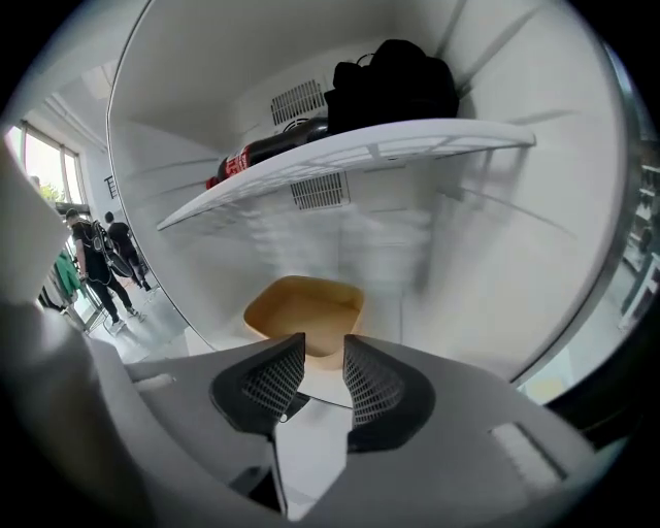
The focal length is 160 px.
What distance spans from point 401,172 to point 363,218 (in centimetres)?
8.6

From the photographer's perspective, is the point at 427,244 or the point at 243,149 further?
the point at 427,244

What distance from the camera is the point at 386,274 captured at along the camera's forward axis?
263 mm

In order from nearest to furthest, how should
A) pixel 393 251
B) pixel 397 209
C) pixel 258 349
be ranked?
1. pixel 258 349
2. pixel 397 209
3. pixel 393 251

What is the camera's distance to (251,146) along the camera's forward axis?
161mm

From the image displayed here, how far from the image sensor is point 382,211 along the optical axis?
218mm

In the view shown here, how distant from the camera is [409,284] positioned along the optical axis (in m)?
0.247

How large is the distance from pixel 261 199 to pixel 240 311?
0.234 meters

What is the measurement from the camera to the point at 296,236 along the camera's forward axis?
0.965ft

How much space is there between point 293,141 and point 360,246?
183 mm

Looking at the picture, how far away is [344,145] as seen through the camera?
0.052 meters

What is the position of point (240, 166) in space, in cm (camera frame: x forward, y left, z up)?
(16.7, 11.2, 11.9)

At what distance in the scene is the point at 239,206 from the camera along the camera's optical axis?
0.285 metres

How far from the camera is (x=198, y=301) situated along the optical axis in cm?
21.7

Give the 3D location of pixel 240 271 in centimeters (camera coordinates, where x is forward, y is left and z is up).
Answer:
(29.9, 18.3, -2.6)

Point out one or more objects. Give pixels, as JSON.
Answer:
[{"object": "wire shelf", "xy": [352, 154]}, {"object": "tan container", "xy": [305, 307]}]

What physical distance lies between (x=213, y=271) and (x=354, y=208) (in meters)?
0.267

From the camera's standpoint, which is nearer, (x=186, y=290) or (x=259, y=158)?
(x=259, y=158)
